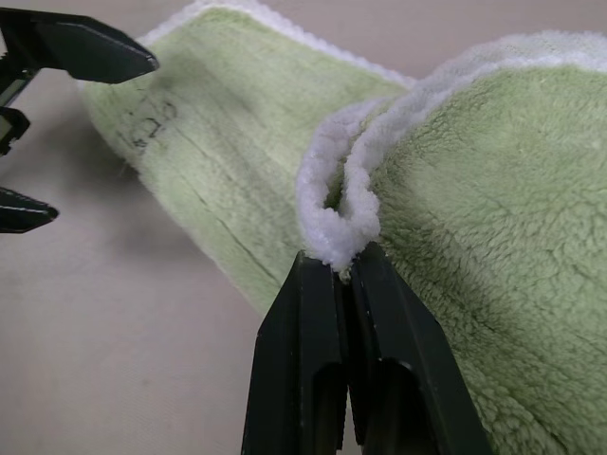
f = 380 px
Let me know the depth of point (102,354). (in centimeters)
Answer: 16 centimeters.
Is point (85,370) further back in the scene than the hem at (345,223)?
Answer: Yes.
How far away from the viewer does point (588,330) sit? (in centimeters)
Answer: 8 centimeters.
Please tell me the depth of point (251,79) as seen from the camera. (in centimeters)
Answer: 20 centimeters.
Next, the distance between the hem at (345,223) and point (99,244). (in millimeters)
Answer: 155 millimeters.
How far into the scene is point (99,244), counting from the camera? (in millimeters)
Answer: 188 millimeters.
